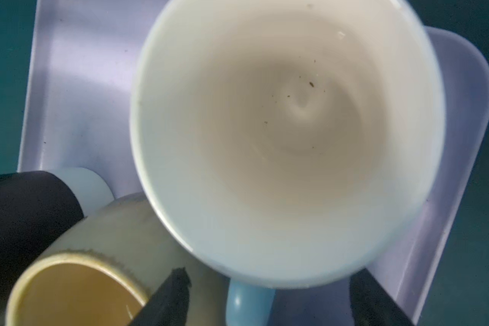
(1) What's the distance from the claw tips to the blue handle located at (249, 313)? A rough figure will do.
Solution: roughly 1 centimeter
